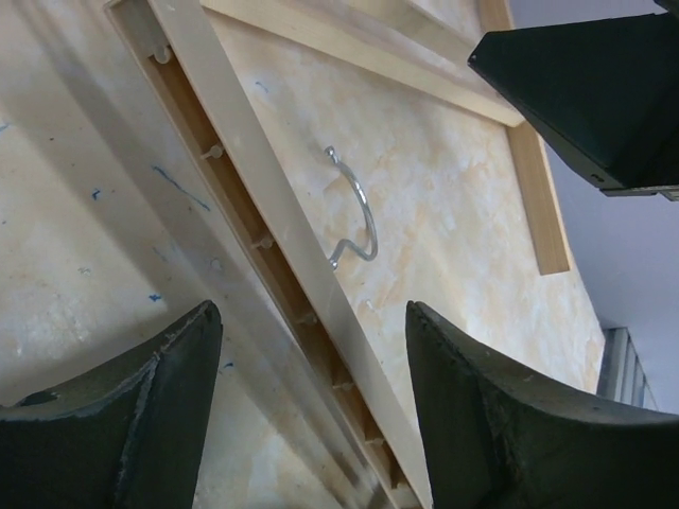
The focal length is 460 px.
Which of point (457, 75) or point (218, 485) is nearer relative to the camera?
point (218, 485)

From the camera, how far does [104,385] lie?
0.258 feet

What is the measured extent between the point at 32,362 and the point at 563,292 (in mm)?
427

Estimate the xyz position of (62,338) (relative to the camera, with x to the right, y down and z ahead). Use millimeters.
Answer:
(-74, 22, 117)

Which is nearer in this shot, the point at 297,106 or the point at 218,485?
the point at 218,485

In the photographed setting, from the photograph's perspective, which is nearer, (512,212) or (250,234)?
(250,234)

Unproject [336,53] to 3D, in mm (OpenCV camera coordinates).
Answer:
(-2, -98, 224)

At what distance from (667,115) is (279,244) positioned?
15.8 cm

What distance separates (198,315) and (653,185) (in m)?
0.161

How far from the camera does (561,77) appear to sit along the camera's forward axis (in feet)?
0.565

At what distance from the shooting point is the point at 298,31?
0.200 metres

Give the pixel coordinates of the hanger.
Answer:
[368,217]

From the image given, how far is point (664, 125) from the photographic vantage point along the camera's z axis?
7.00 inches

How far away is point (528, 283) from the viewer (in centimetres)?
37.2

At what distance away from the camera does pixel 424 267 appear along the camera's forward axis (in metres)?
0.260

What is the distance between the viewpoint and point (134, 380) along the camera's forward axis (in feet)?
0.268

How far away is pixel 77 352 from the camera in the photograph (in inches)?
4.69

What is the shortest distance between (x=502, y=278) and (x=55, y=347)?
0.954 ft
